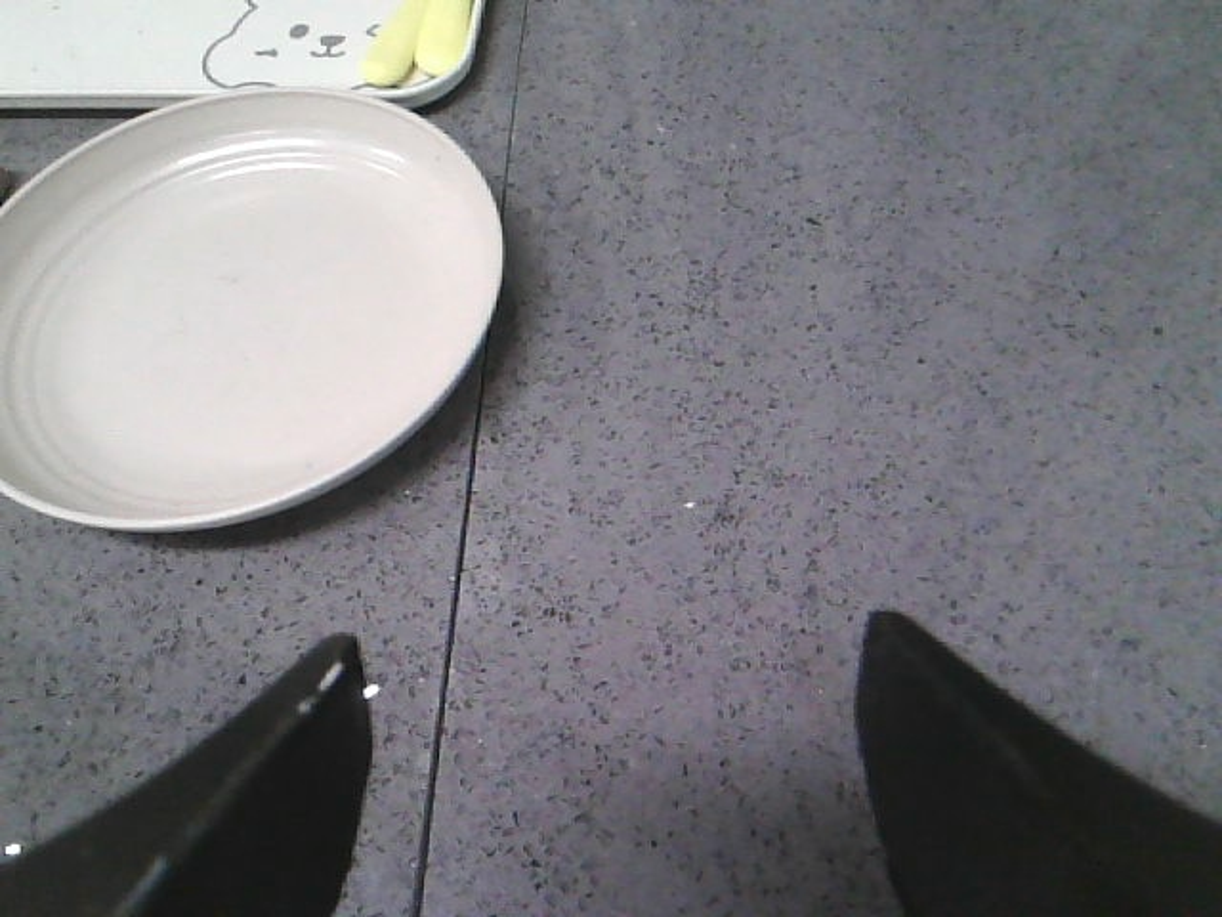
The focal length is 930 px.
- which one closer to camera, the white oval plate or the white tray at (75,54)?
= white oval plate
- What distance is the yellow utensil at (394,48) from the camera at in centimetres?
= 42.9
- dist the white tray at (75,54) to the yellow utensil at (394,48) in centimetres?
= 16.2
